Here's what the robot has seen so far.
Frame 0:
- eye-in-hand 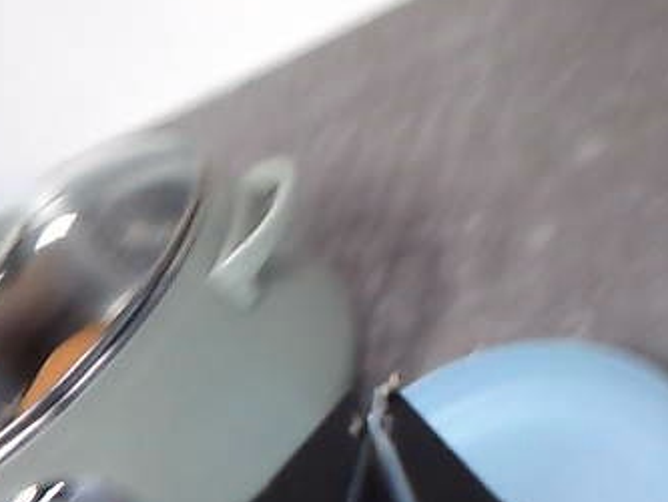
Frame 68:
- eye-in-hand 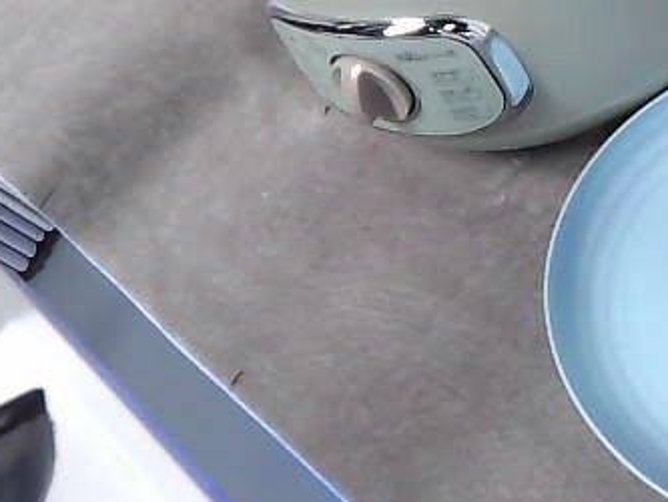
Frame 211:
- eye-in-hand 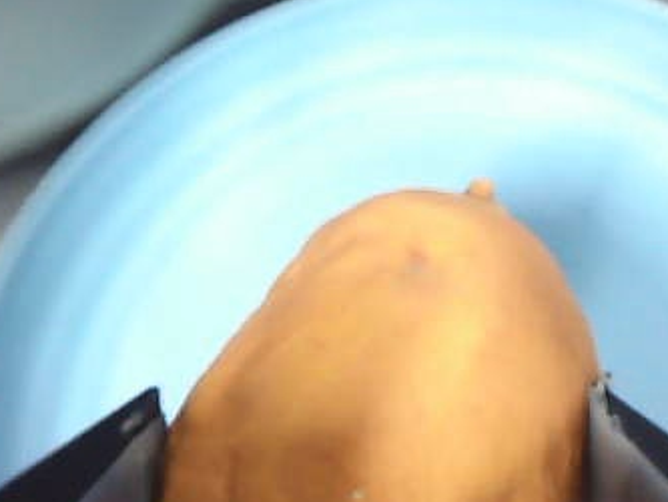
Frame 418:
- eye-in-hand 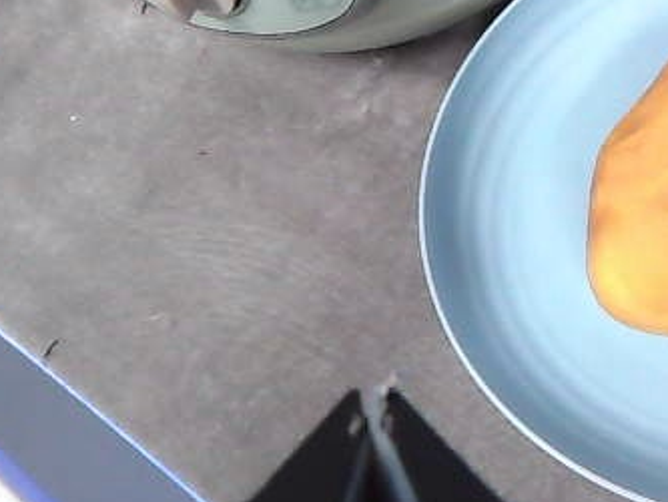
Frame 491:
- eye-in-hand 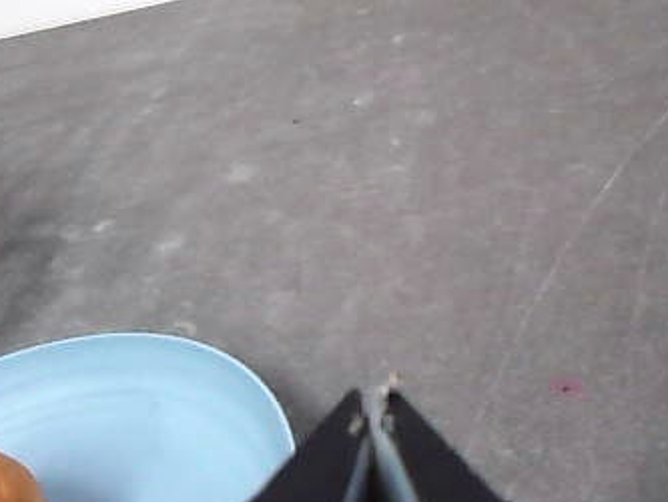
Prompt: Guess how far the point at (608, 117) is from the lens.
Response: 417 mm

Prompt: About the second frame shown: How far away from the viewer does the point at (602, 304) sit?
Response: 374 mm

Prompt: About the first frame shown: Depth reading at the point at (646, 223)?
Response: 419 mm

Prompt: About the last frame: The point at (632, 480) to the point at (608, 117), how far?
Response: 212 mm

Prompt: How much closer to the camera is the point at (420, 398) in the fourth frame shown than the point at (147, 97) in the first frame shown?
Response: 665 mm

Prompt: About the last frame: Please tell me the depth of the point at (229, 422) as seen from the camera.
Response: 308 mm

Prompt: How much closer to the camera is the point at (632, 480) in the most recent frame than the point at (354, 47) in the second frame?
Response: 112 mm

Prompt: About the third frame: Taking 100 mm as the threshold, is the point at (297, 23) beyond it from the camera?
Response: yes

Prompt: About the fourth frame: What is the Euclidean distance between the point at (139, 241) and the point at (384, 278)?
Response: 111 mm

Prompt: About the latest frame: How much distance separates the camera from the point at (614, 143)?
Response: 397 mm

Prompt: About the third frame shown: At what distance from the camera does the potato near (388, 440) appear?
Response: 102 mm

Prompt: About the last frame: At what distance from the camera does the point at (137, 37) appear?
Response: 710 mm

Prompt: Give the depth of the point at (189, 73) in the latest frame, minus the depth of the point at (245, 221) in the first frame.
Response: 214 mm

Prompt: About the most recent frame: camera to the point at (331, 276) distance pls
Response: 377 mm

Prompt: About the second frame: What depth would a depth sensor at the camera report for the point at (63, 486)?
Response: 481 mm

